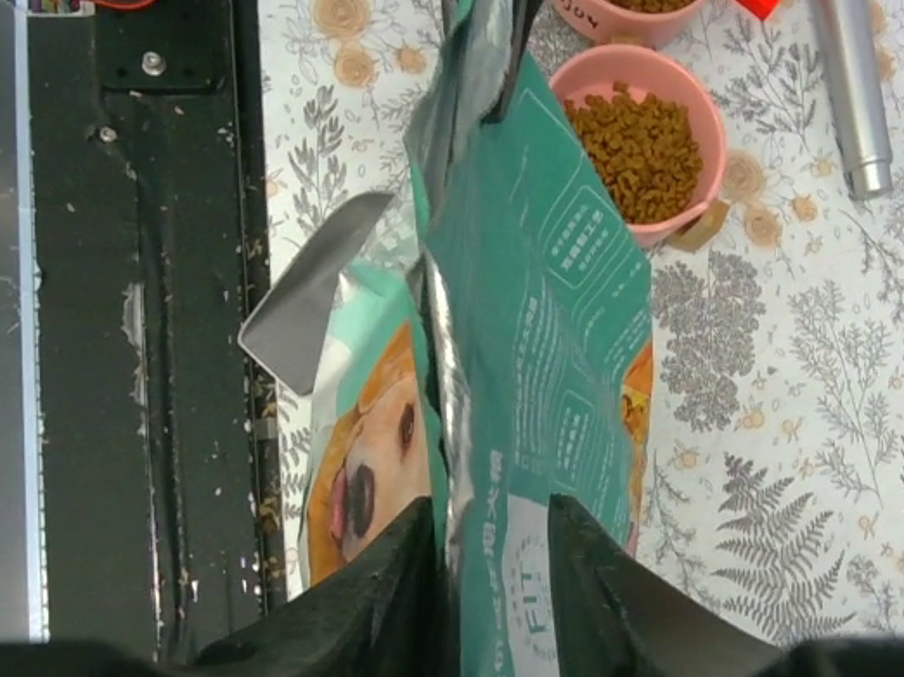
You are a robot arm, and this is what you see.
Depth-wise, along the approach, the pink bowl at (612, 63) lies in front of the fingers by 0.411 meters.
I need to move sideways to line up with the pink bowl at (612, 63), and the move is 0.075 meters right.
